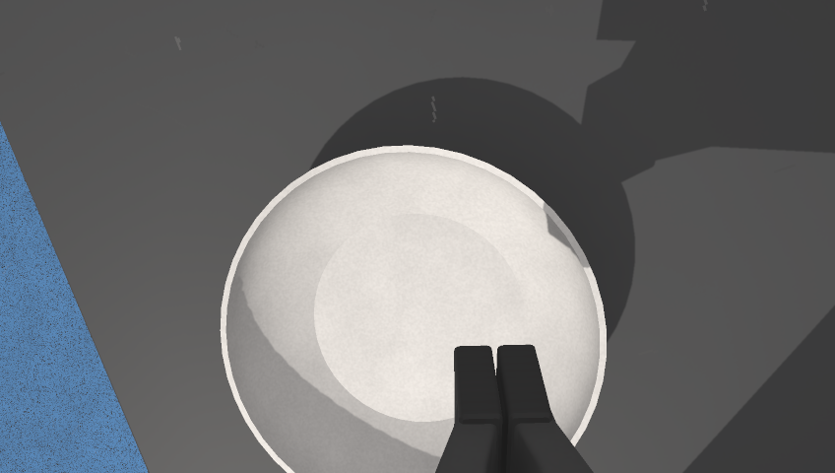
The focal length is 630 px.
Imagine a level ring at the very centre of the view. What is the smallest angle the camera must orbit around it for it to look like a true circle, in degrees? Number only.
11

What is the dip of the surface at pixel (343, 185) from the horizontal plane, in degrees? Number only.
51

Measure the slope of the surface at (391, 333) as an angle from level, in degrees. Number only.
0

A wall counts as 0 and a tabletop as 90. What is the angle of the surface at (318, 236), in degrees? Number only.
52

